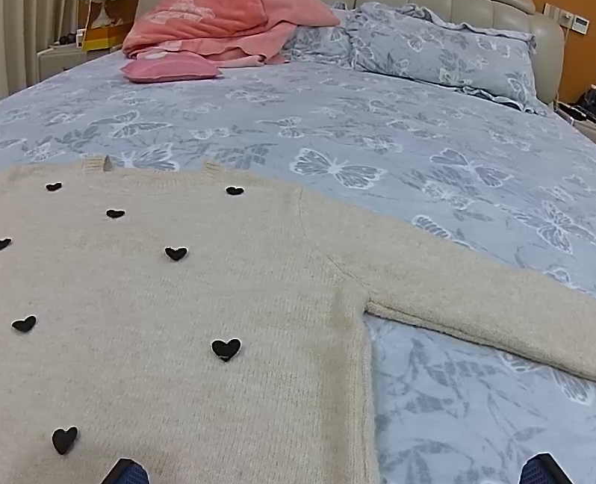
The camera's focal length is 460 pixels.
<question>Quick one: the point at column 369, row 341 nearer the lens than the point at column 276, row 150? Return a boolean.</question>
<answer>true</answer>
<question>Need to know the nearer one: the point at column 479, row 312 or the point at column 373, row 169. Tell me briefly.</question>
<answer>That's the point at column 479, row 312.</answer>
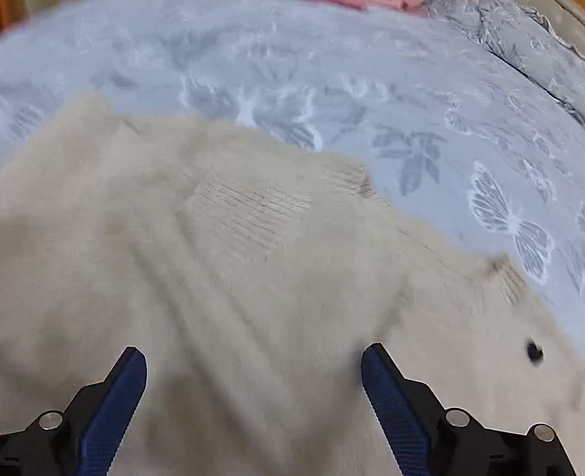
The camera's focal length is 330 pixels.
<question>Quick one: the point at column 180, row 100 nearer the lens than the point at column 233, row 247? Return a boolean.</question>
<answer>false</answer>
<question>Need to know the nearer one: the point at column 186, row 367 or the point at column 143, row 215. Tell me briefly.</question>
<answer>That's the point at column 186, row 367.</answer>
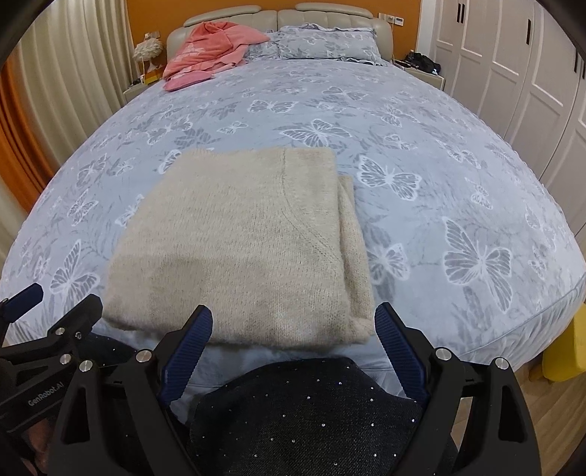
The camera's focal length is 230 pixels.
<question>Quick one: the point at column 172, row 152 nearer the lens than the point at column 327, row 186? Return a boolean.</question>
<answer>false</answer>
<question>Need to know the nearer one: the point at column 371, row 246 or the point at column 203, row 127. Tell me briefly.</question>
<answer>That's the point at column 371, row 246.</answer>
